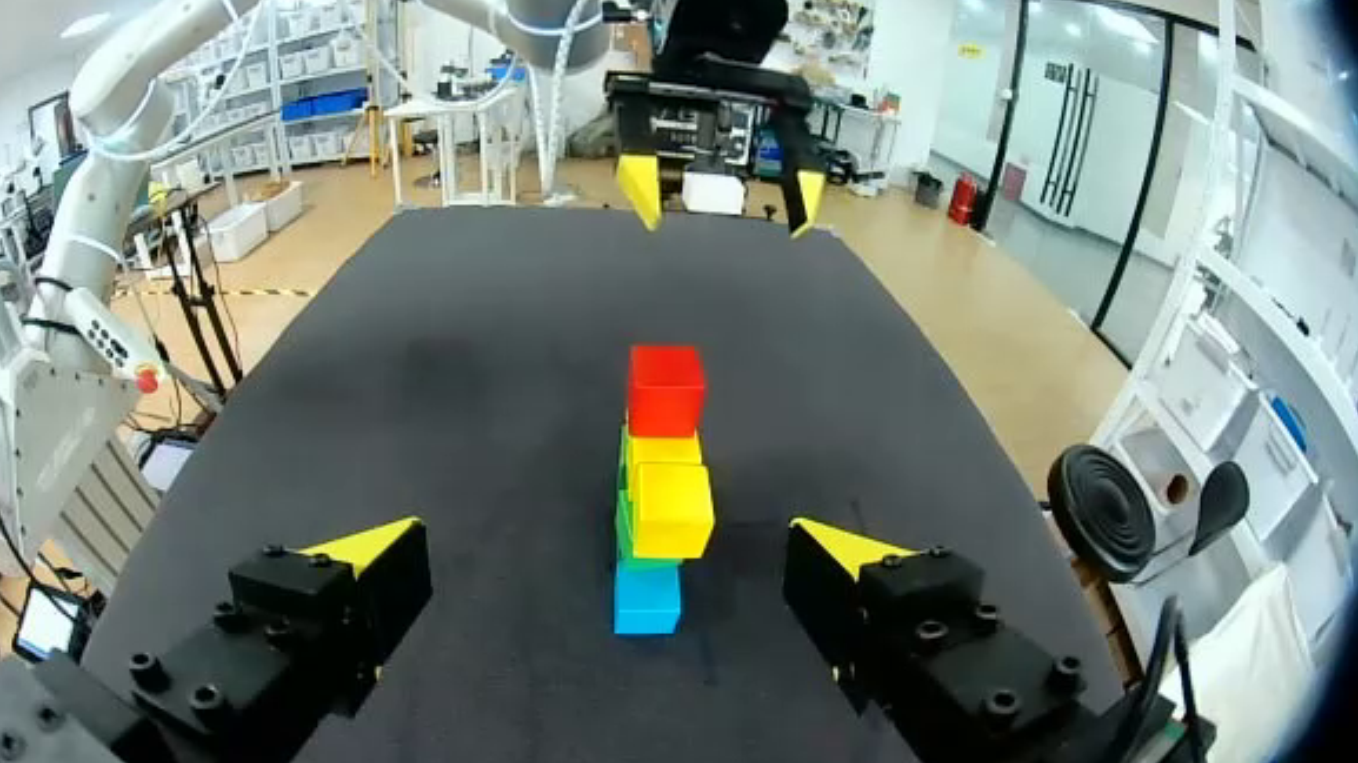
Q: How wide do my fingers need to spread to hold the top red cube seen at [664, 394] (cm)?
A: approximately 3.1 cm
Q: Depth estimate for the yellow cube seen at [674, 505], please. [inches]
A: approximately 7.5 in
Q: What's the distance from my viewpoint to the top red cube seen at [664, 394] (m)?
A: approximately 0.208 m
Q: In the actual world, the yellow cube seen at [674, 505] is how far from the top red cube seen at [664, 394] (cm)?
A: approximately 4.7 cm
